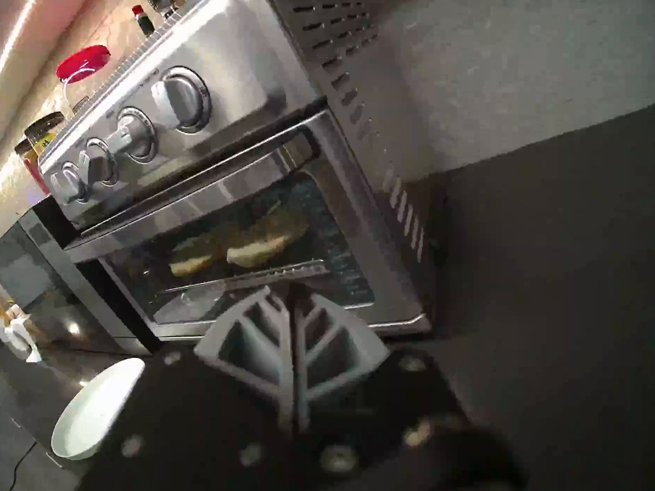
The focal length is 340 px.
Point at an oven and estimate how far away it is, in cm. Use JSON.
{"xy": [255, 97], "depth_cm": 22.1}
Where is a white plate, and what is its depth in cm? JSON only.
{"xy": [84, 422], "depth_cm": 45.5}
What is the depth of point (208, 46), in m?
0.218
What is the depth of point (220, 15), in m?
0.206
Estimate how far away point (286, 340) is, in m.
0.086
